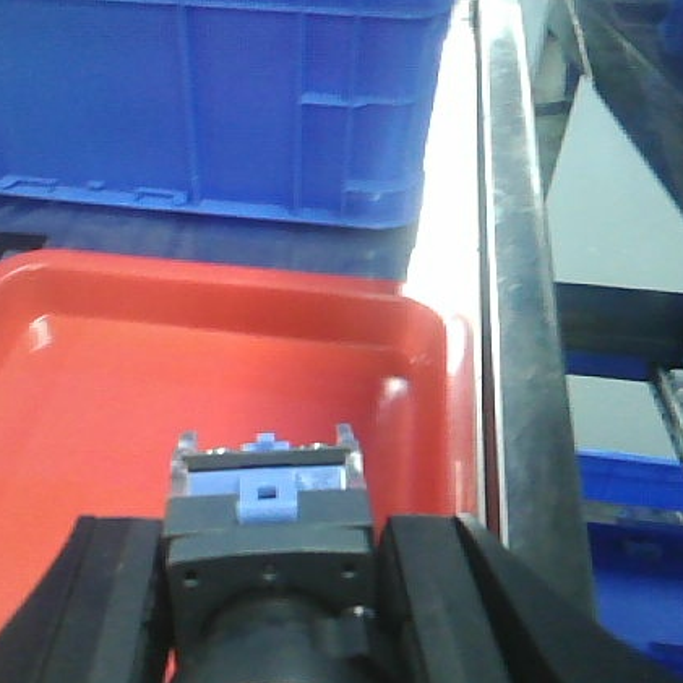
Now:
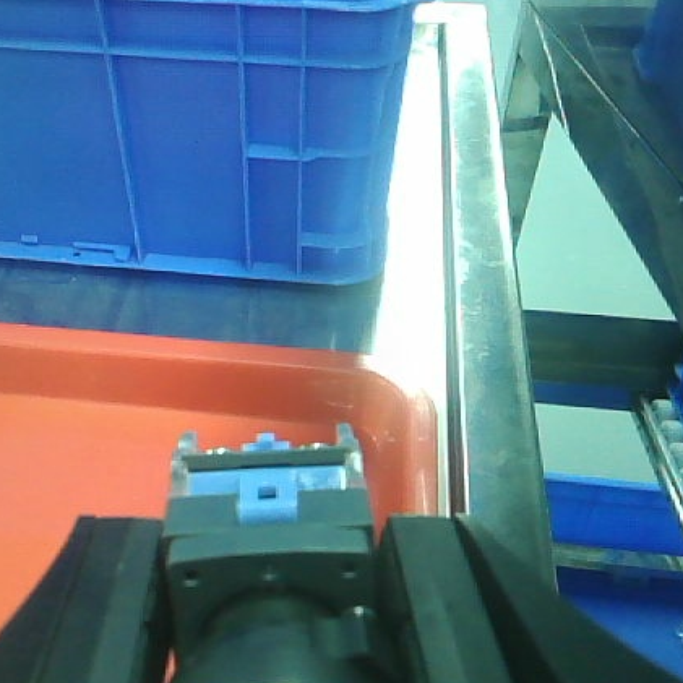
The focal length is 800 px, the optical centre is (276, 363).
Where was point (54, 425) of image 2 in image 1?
[123, 343]
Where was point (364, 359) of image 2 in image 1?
[401, 287]
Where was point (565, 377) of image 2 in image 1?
[588, 347]
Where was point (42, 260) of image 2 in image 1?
[107, 203]
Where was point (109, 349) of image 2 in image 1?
[174, 275]
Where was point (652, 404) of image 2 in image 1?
[669, 374]
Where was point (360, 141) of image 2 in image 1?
[405, 90]
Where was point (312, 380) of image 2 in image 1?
[358, 304]
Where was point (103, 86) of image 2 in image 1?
[172, 37]
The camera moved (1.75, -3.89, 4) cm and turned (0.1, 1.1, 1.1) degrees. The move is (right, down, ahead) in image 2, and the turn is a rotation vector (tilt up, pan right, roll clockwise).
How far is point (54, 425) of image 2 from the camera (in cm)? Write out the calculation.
Match in image 1: (123, 343)
Lens distortion: small
Without the rotation = (123, 343) rotated by (-0.1, -1.1, -1.1) degrees = (107, 347)
Parallax in y = 347 - 425 = -78 px
Pixels from centre = 347 - 363 = -16 px
Depth = (focal length · move down - pixels from centre · move ahead) / parallax = (800 · (-3.89) - (-16) · 4) / (-78) = (-3112 - (-64)) / (-78) = -3048 / (-78) = 39.1 cm
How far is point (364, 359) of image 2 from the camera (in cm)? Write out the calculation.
Match in image 1: (401, 287)
Lens distortion: small
Without the rotation = (401, 287) rotated by (-0.1, -1.1, -1.1) degrees = (384, 286)
Parallax in y = 286 - 359 = -73 px
Pixels from centre = 286 - 363 = -77 px
Depth = (focal length · move down - pixels from centre · move ahead) / parallax = (800 · (-3.89) - (-77) · 4) / (-73) = (-3112 - (-308)) / (-73) = -2804 / (-73) = 38.4 cm
